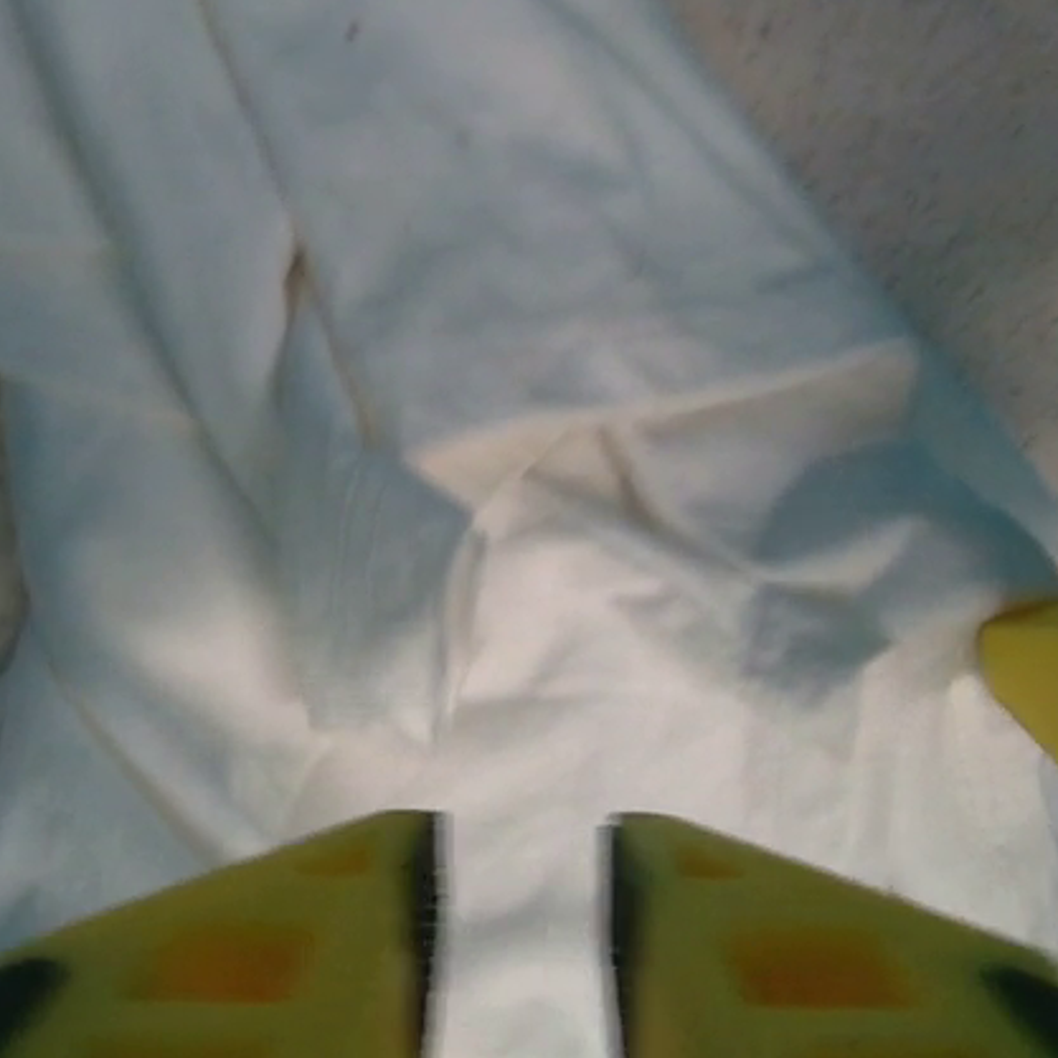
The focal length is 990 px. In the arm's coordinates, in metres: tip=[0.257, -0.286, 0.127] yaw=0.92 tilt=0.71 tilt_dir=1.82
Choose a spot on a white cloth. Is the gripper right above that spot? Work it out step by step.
White cloth: pixel (457, 272)
Going straight down, the gripper lands at: (288, 723)
Gap right in the image ≈ 0.027 m
Gap up in the image ≈ 0.081 m
Image right, in the arm's axes = (cos(yaw), sin(yaw)) = (cos(0.92), sin(0.92)) = (0.606, 0.796)
Image up, in the arm's axes = (-sin(yaw), cos(yaw)) = (-0.796, 0.606)
Move = gap right × image right + gap up × image up = 0.027 × (0.606, 0.796) + 0.081 × (-0.796, 0.606) = (-0.048, 0.071) m
Target = tip + move = (0.257, -0.286) + (-0.048, 0.071) = (0.209, -0.215) m
Distance to move = √((-0.048)² + 0.071²) = 0.086 m
Lined up (within 0.02 m)? 0.086 ≥ 0.02, so no
